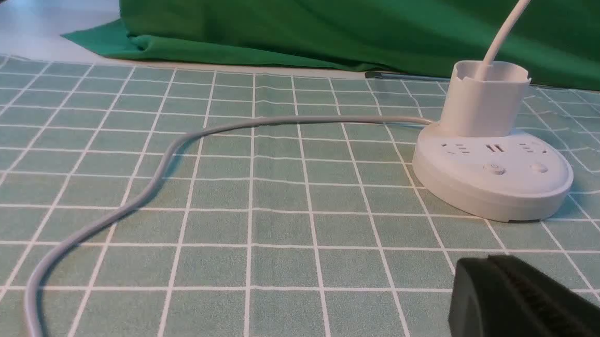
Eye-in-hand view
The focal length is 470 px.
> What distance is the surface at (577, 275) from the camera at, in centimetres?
Somewhere near 33.2 cm.
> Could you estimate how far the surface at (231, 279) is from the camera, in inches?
Roughly 12.1 in from the viewpoint.
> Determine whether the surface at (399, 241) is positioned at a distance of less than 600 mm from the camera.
Yes.
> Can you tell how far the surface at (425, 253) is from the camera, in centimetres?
34.1 cm from the camera.
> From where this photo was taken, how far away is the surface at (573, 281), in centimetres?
I'd say 32.7 cm.
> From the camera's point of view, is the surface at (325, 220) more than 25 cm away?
Yes.
